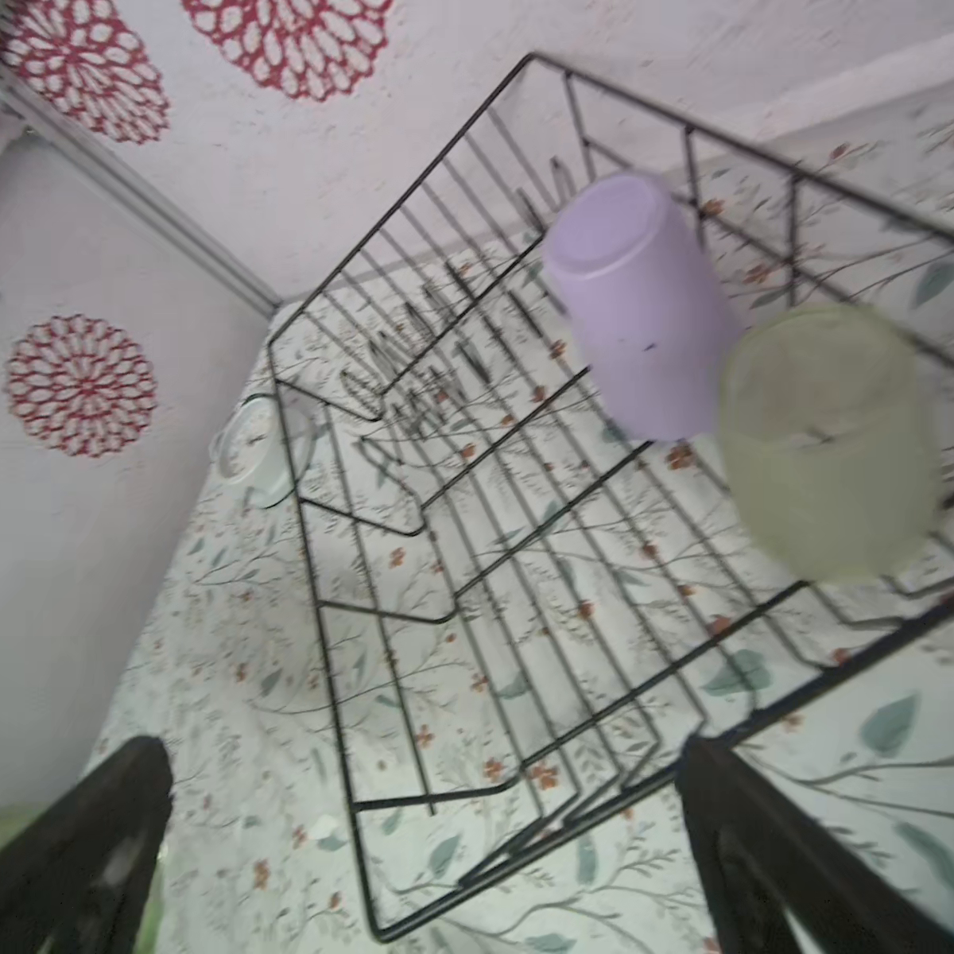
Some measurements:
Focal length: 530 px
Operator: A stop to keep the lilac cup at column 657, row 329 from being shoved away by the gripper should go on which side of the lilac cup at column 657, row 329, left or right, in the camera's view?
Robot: Right
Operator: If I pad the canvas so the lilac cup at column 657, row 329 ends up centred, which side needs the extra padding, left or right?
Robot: Right
